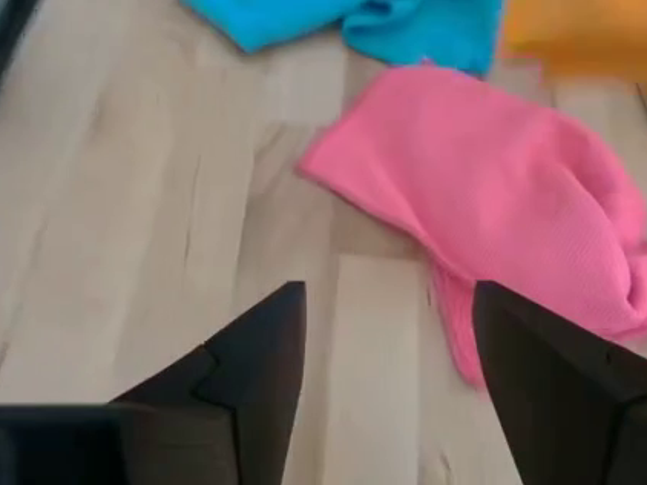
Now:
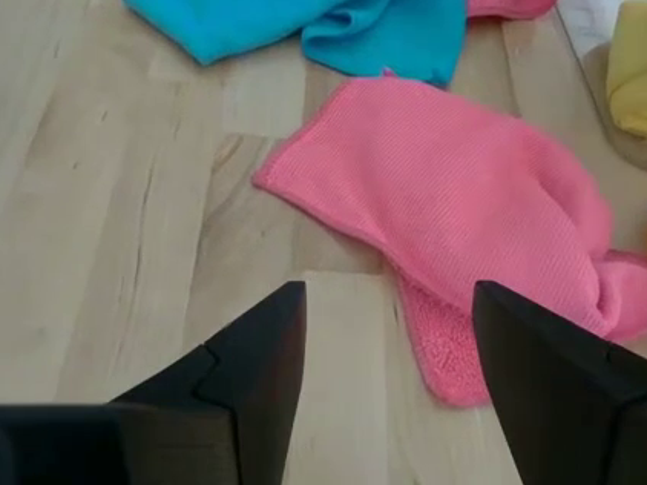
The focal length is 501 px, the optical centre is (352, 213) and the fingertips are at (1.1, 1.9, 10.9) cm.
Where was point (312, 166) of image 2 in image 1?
[351, 154]
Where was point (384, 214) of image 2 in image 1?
[419, 201]
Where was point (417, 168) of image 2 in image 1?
[453, 157]
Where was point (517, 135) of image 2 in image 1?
[552, 125]
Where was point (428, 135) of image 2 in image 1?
[464, 125]
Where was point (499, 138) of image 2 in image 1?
[534, 128]
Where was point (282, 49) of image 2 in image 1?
[324, 38]
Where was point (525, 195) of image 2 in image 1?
[559, 185]
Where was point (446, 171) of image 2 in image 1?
[481, 160]
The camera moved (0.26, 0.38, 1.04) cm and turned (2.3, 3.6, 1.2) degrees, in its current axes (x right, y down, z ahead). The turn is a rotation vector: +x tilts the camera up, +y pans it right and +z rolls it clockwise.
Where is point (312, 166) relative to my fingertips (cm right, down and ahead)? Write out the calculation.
In image 1: (351, 154)
Lens distortion: small
Corrected for the turn = (351, 154) rotated by (-2.3, -3.6, -1.2) degrees = (319, 175)
Shift in y = 175 − 166 = 9 px, too small to triangulate
Depth ≈ 26.7 cm
Right of the camera = (x − centre x) × depth / focal length = (312 − 352) × 26.7 / 501 = -2.1 cm
Down from the camera = (y − centre y) × depth / focal length = (166 − 213) × 26.7 / 501 = -2.5 cm
From the fingertips = (right, down, depth) − fingertips = (-2.1, -2.5, 26.7) − (1.1, 1.9, 10.9) = (-3.2, -4.4, 15.8) cm
Between the fingers? no
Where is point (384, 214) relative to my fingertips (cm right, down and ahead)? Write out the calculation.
In image 1: (419, 201)
Lens distortion: small
Corrected for the turn = (419, 201) rotated by (-2.3, -3.6, -1.2) degrees = (387, 220)
Shift in y = 220 − 214 = 6 px, too small to triangulate
Depth ≈ 25.3 cm
Right of the camera = (x − centre x) × depth / focal length = (384 − 352) × 25.3 / 501 = 1.6 cm
Down from the camera = (y − centre y) × depth / focal length = (214 − 213) × 25.3 / 501 = 0.1 cm
From the fingertips = (right, down, depth) − fingertips = (1.6, 0.1, 25.3) − (1.1, 1.9, 10.9) = (0.5, -1.8, 14.4) cm
Between the fingers? no
